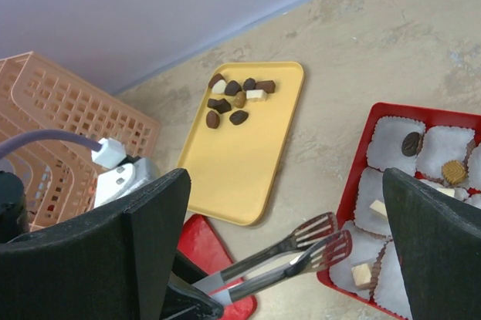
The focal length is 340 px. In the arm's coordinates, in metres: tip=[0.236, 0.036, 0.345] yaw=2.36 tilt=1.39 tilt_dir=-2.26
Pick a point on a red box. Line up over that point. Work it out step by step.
Red box: at (457, 113)
Where the gripper would land: (408, 261)
Error right in the image ≈ 0.093 m
Error up in the image ≈ 0.170 m
Image right, in the arm's axes = (cos(yaw), sin(yaw)) = (cos(2.36), sin(2.36)) = (-0.710, 0.704)
Image up, in the arm's axes = (-sin(yaw), cos(yaw)) = (-0.704, -0.710)
Move = error right × image right + error up × image up = 0.093 × (-0.710, 0.704) + 0.170 × (-0.704, -0.710) = (-0.186, -0.055) m
Goal = tip + move = (0.236, 0.036) + (-0.186, -0.055) = (0.050, -0.019) m
Length of the move = √((-0.186)² + (-0.055)²) = 0.194 m
Lined up before moving (within 0.02 m)? 0.194 ≥ 0.02, so no
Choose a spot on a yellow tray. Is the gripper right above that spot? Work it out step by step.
Yellow tray: at (241, 173)
Where the gripper would land: (408, 261)
Error right in the image ≈ -0.257 m
Error up in the image ≈ 0.161 m
Image right, in the arm's axes = (cos(yaw), sin(yaw)) = (cos(2.36), sin(2.36)) = (-0.710, 0.704)
Image up, in the arm's axes = (-sin(yaw), cos(yaw)) = (-0.704, -0.710)
Move = error right × image right + error up × image up = -0.257 × (-0.710, 0.704) + 0.161 × (-0.704, -0.710) = (0.069, -0.295) m
Goal = tip + move = (0.236, 0.036) + (0.069, -0.295) = (0.305, -0.259) m
Length of the move = √(0.069² + (-0.295)²) = 0.303 m
Lined up (within 0.02 m)? 0.303 ≥ 0.02, so no
